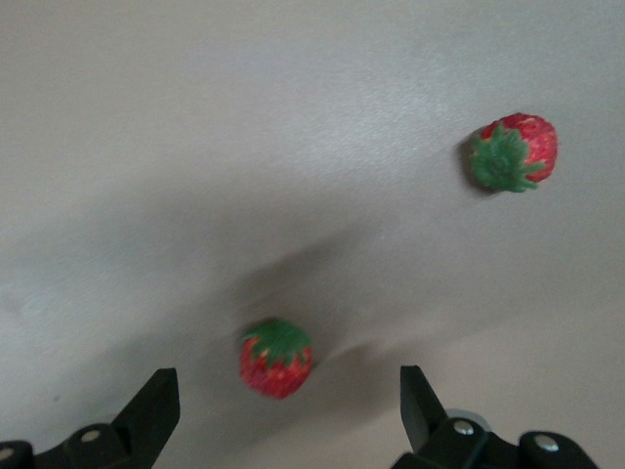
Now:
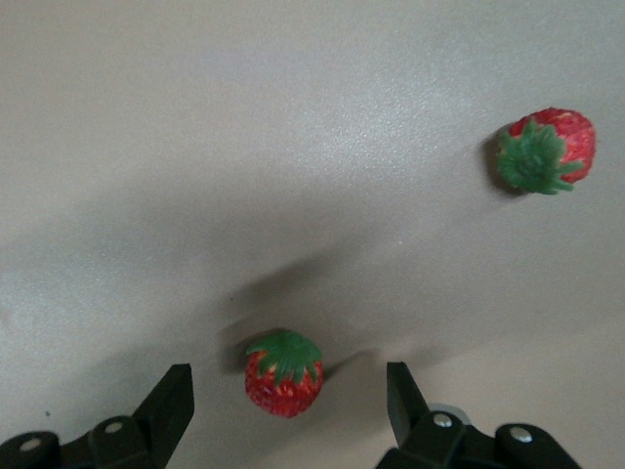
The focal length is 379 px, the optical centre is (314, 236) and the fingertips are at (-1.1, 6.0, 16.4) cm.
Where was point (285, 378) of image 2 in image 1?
[276, 362]
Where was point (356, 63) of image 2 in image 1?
[341, 71]
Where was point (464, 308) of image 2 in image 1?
[443, 298]
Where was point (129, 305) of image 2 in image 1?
[131, 297]
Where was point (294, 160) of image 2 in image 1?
[284, 162]
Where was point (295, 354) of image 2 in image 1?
[285, 340]
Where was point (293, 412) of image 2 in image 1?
[284, 394]
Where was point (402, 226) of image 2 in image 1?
[385, 222]
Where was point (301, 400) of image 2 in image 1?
[291, 382]
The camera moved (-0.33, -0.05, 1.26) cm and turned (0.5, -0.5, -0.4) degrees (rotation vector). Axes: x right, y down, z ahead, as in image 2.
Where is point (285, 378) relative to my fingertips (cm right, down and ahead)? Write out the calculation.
Match in image 1: (276, 362)
Lens distortion: small
Without the rotation = (276, 362) rotated by (-0.5, 0.5, 0.4) degrees = (278, 365)
Shift in y = 365 − 378 = -13 px
Pixels from centre = 365 − 236 = 129 px
Depth = (focal length × move down − pixels from centre × move ahead) / shift = (379 × (-0.05) − 129 × 1.26) / (-13) = (-18.95 − 162.54) / (-13) = -181.49 / (-13) = 14.0 cm
Right of the camera = (x − centre x) × depth / focal length = (285 − 314) × 14.0 / 379 = -1.1 cm
Down from the camera = (y − centre y) × depth / focal length = (378 − 236) × 14.0 / 379 = 5.2 cm
From the fingertips = (right, down, depth) − fingertips = (-1.1, 5.2, 14.0) − (-1.1, 6.0, 16.4) = (0.0, -0.8, -2.4) cm
Is that point where the fingertips would close? yes
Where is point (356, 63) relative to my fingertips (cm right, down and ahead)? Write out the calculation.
Match in image 1: (341, 71)
Lens distortion: small
Without the rotation = (341, 71) rotated by (-0.5, 0.5, 0.4) degrees = (345, 75)
Shift in y = 75 − 63 = 12 px
Pixels from centre = 75 − 236 = -161 px
Depth = (focal length × move down − pixels from centre × move ahead) / shift = (379 × (-0.05) − (-161) × 1.26) / 12 = (-18.95 − (-202.86)) / 12 = 183.91 / 12 = 15.3 cm
Right of the camera = (x − centre x) × depth / focal length = (356 − 314) × 15.3 / 379 = 1.7 cm
Down from the camera = (y − centre y) × depth / focal length = (63 − 236) × 15.3 / 379 = -7.0 cm
From the fingertips = (right, down, depth) − fingertips = (1.7, -7.0, 15.3) − (-1.1, 6.0, 16.4) = (2.8, -13.0, -1.1) cm
Is that point where the fingertips would close? no
